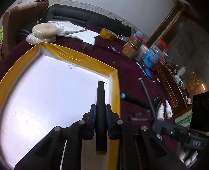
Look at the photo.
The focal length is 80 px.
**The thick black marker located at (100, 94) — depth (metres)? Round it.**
approximately 0.14 m

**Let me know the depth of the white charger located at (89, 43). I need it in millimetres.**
approximately 268 mm

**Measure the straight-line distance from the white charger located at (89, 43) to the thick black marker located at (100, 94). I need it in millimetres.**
approximately 222 mm

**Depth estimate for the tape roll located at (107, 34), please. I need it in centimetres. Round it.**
approximately 42 cm

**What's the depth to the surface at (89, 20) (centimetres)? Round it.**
approximately 96 cm

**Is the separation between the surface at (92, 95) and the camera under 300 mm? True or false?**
true

